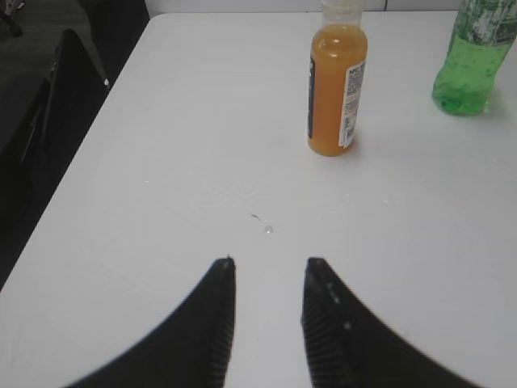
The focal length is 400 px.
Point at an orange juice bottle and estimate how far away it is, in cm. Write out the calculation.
Pixel: (336, 88)
Opposite edges: (309, 76), (363, 79)
Size in pixels = sqrt((363 - 309)**2 + (79 - 76)**2) = 54 px
Actual size ~ 4.9 cm
Distance from the camera = focal length * actual size / size in pixels = 400 * 4.9 / 54 = 36.3 cm
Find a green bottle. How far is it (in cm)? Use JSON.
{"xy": [473, 56], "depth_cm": 41.3}
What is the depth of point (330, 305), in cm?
8.9
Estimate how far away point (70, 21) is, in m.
1.953
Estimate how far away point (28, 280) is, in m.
0.383
